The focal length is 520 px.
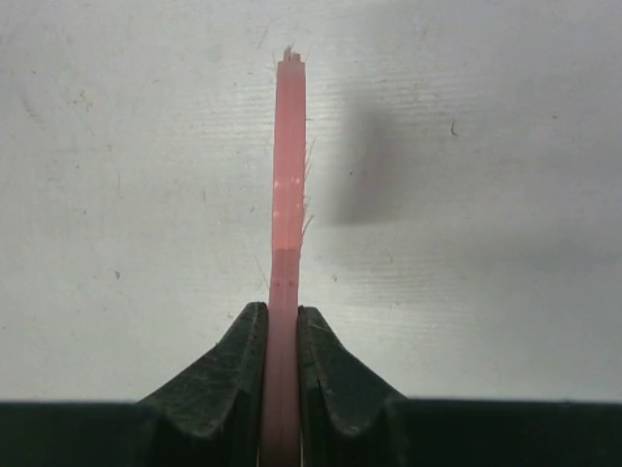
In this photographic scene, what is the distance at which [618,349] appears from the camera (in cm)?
30.3

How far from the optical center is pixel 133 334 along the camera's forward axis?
1.261 feet

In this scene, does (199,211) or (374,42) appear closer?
(374,42)

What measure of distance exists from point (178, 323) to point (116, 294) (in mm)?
54

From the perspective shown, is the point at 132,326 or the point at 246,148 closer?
the point at 246,148

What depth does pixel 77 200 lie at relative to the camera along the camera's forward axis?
37.7 cm

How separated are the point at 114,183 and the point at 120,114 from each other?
49 mm

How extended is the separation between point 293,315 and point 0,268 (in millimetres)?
372

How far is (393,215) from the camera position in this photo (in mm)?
323

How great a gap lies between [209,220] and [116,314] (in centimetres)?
11.0

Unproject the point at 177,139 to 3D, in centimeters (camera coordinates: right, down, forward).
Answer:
(-9.2, -6.4, 35.0)

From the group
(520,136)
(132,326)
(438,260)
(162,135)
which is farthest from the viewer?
(132,326)

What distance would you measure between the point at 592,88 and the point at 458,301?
0.461 feet

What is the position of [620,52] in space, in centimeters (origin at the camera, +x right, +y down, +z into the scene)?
(16.4, -9.6, 27.9)

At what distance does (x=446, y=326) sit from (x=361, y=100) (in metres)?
0.15

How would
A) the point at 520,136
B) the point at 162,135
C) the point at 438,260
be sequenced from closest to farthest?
1. the point at 520,136
2. the point at 438,260
3. the point at 162,135

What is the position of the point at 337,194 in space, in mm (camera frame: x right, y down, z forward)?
(17, -25, 329)

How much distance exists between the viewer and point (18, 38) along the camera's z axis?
0.37m

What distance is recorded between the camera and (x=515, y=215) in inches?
12.01

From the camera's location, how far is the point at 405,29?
0.30 meters

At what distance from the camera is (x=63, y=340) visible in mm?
402

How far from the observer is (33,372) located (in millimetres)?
415

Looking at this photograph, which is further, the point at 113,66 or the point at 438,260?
the point at 113,66
